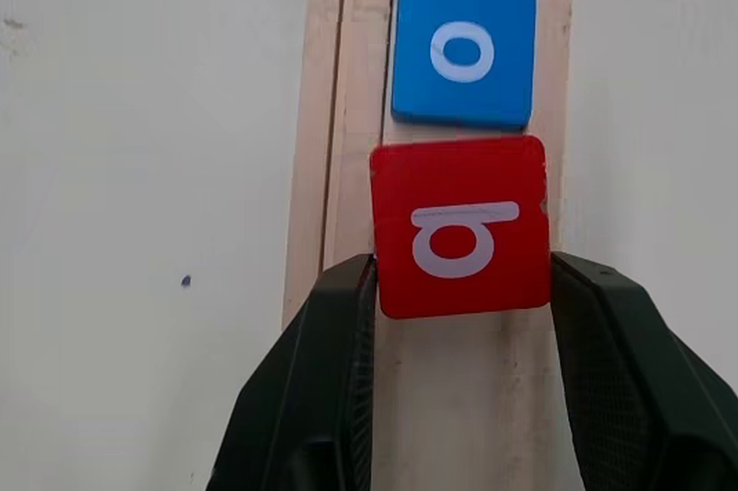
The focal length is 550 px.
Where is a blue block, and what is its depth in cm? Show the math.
Position in the image: (465, 35)
Endpoints: (396, 49), (532, 57)
Apparent size = sqrt((532 - 396)**2 + (57 - 49)**2) = 136 px
Actual size ~ 2.9 cm
Distance from the camera = focal length * actual size / apparent size = 550 * 2.9 / 136 = 11.7 cm
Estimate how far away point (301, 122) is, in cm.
13.1
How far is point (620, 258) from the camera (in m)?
0.137
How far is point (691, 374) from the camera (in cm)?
6.4
